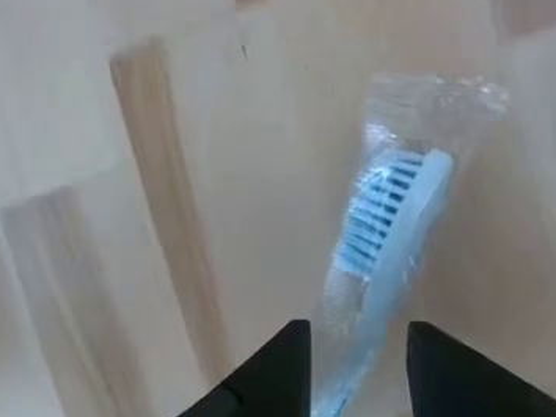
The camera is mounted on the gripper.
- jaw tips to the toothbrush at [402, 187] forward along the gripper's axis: 0.3 in
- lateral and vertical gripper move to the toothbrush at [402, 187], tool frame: right by 0.3 in; up by 1.2 in
